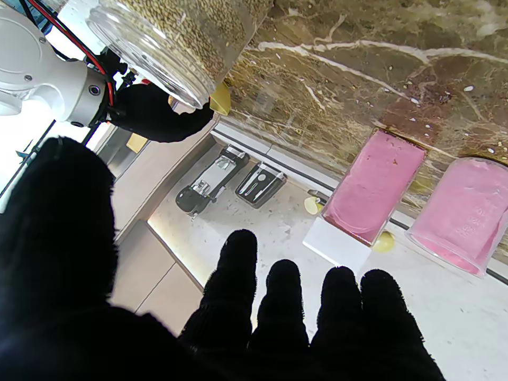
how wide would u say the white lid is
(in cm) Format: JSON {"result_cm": 2.9}
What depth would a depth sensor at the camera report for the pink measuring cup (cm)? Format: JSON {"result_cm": 21.4}
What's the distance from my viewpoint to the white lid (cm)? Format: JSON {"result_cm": 26.3}
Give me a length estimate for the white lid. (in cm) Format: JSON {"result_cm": 5.6}
